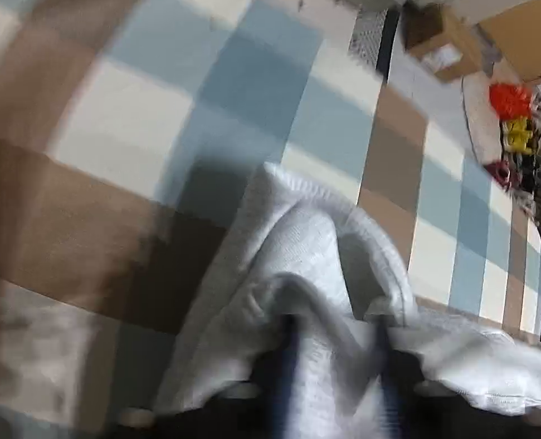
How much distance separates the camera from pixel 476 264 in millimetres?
236

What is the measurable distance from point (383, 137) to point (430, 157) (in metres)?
0.05

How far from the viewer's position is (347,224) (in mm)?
133

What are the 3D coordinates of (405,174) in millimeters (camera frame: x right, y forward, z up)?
(88, 213, 30)

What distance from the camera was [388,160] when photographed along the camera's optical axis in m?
0.21

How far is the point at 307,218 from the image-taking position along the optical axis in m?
0.13

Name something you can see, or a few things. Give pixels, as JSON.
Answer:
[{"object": "large light grey knitted sweater", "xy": [313, 262]}]

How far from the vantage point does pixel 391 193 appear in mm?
204

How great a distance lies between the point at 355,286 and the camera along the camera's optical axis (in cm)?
13.5

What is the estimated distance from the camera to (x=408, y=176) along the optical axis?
21.5 cm

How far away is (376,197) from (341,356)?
11.6cm

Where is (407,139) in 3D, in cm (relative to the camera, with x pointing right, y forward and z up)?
(9.4, 22.2, 5.8)

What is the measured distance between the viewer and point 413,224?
0.21 metres

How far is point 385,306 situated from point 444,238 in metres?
0.12

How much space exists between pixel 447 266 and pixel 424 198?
0.05 meters
